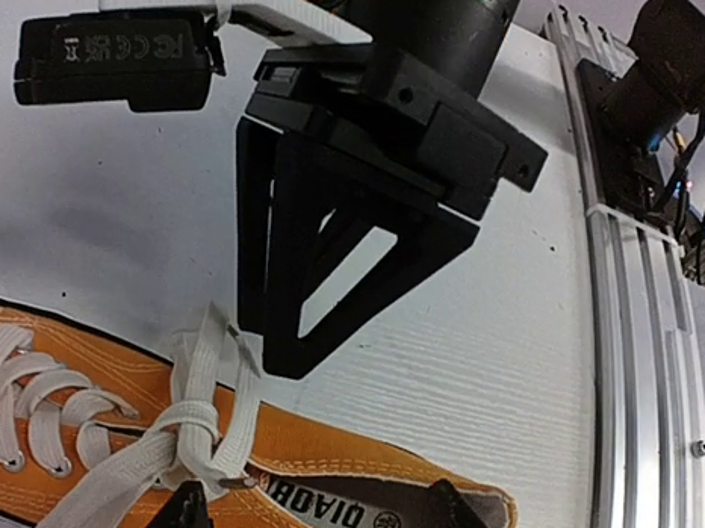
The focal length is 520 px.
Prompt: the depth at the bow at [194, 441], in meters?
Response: 0.128

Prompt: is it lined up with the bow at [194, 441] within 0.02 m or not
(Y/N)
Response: N

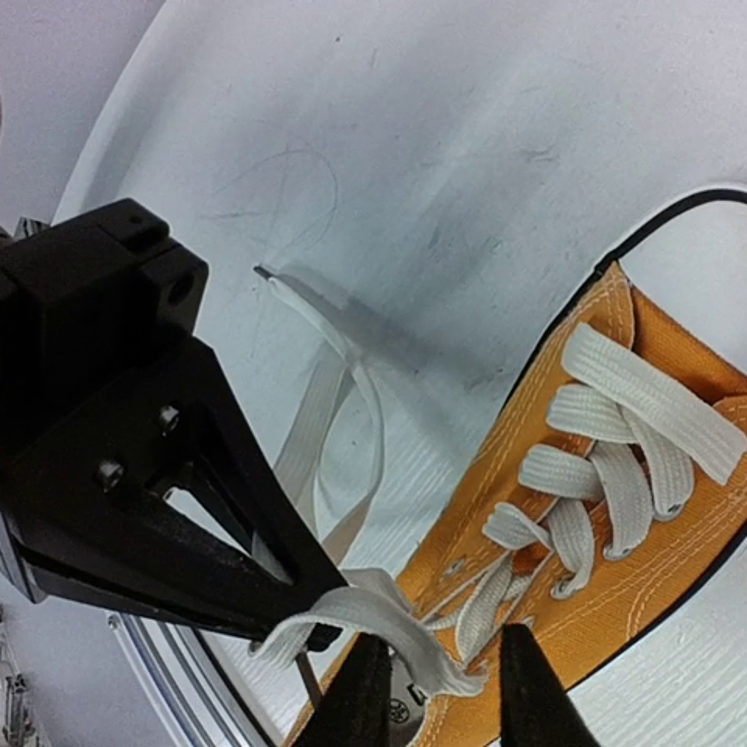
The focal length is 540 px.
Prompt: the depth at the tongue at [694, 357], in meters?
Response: 0.122

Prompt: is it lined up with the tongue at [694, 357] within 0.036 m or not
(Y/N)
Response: N

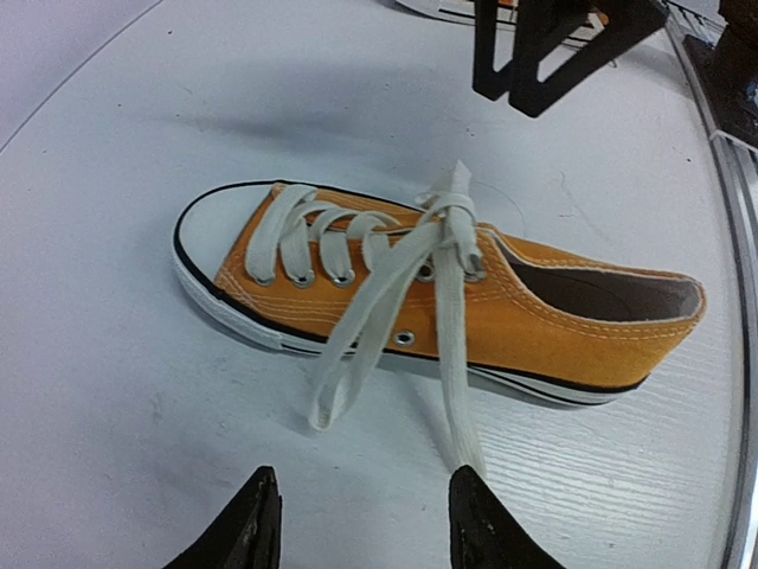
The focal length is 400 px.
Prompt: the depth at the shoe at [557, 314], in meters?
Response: 0.140

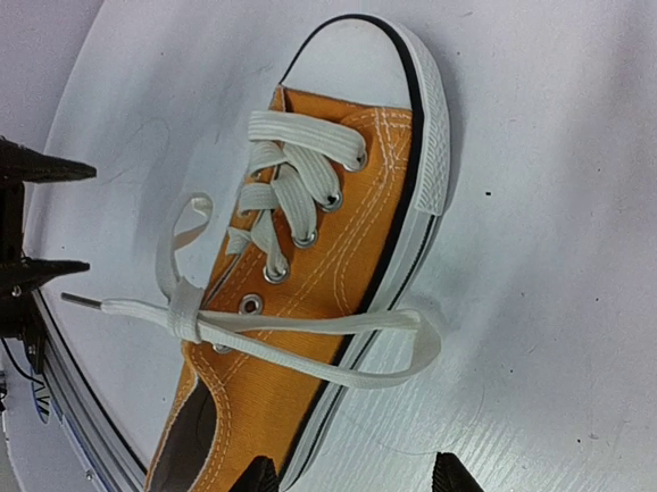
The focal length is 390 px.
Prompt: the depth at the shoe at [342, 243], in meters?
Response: 0.143

